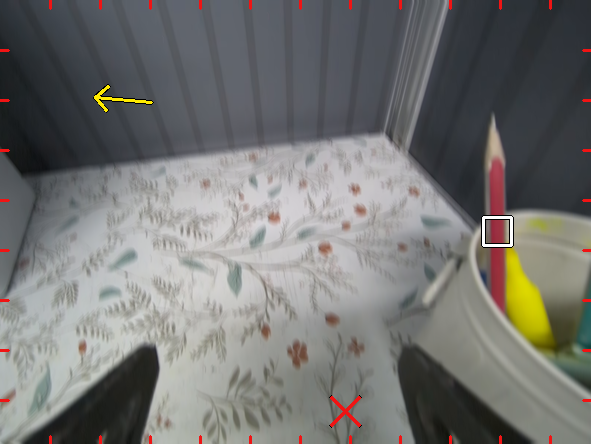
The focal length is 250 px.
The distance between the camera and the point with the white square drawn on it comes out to 12 cm.
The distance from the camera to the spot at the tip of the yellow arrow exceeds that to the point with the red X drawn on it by 20 cm.
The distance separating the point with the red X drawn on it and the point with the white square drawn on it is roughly 14 cm.
